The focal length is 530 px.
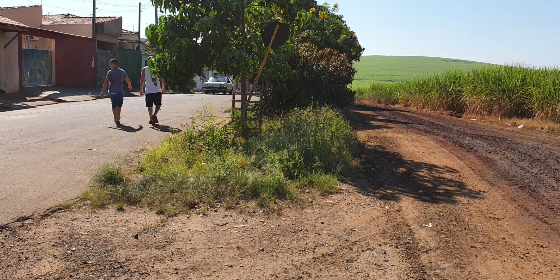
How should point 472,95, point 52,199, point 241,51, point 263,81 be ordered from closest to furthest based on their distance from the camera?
point 52,199, point 241,51, point 263,81, point 472,95

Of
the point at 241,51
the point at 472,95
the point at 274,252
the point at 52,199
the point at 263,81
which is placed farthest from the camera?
the point at 472,95

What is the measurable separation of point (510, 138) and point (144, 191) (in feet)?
29.8

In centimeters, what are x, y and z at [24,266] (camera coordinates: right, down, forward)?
(-186, 93, 386)

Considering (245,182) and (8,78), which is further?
(8,78)

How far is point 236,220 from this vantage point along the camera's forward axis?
5177 mm

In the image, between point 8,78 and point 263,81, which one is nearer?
point 263,81

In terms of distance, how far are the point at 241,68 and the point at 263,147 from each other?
1.81 metres

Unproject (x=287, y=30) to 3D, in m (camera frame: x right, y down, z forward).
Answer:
(0.12, -1.74, 8.32)

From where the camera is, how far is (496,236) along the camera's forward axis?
4835 millimetres

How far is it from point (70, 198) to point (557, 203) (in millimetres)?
5488

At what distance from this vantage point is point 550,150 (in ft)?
32.9

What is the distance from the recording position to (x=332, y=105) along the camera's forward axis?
1327 cm

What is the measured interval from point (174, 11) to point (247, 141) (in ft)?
8.13

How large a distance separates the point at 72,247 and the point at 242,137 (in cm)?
483

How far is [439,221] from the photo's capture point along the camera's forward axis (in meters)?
5.25

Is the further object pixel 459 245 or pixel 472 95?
pixel 472 95

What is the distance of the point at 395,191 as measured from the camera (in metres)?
6.61

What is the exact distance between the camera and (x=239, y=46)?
8629 millimetres

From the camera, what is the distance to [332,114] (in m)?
10.3

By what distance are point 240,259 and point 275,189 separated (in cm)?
193

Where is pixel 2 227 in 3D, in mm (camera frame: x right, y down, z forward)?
(-2437, 771, 4646)

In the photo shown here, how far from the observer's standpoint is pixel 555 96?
1481 centimetres
